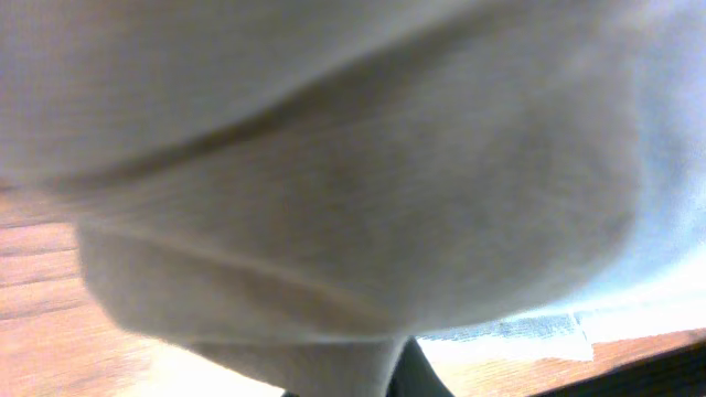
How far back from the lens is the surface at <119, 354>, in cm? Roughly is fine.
Roughly 10cm from the viewpoint.
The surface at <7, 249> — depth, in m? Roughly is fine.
That's 0.07m.
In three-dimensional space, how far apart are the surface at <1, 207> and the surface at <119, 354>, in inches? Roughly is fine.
Approximately 2in.
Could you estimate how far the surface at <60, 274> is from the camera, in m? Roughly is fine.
Estimated at 0.08m.
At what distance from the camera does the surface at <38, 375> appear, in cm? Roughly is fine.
About 10cm.
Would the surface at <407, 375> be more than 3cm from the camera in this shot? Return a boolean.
True
